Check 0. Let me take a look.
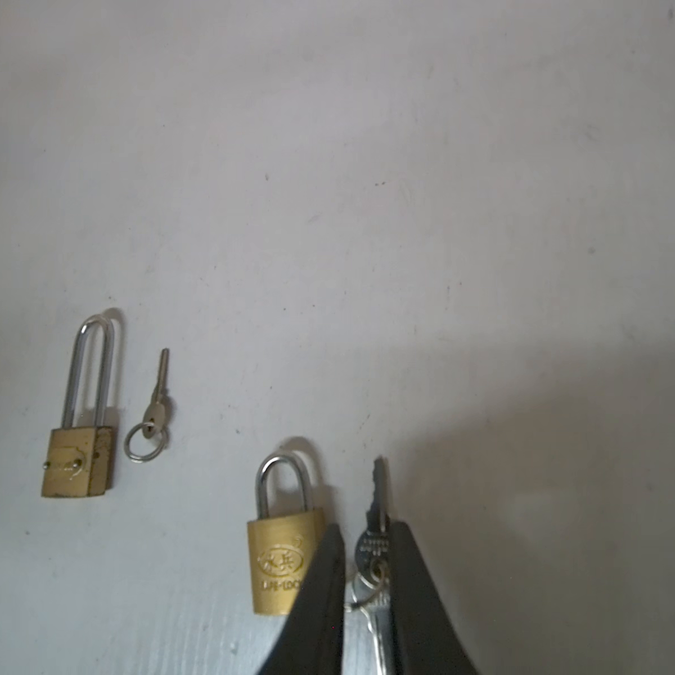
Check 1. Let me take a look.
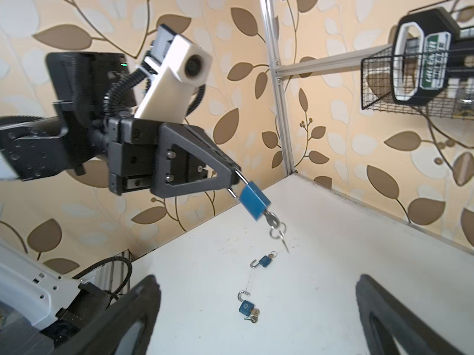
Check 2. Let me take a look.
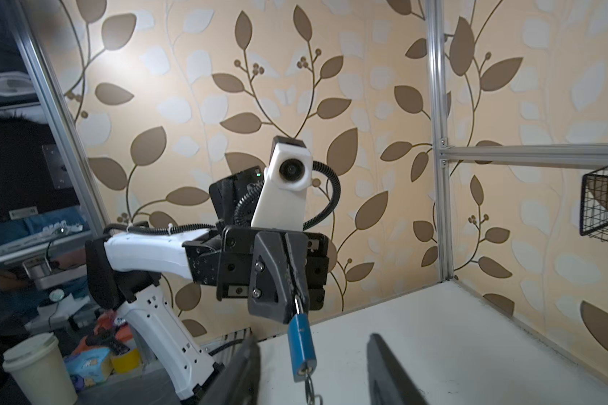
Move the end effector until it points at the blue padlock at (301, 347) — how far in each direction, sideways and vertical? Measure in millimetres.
6 left; 32 down
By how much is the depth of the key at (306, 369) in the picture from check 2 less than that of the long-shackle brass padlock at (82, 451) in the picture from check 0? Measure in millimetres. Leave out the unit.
25
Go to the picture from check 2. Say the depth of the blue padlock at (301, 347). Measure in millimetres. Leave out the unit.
129
